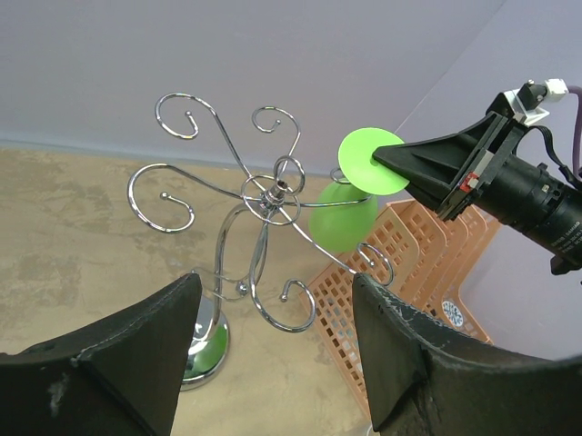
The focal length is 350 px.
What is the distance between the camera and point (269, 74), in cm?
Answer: 69.3
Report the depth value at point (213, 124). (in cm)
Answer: 74.1
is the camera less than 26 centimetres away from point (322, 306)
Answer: No
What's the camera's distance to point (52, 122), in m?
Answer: 0.609
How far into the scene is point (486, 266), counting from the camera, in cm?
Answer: 79.2
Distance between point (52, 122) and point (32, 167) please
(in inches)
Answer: 3.6
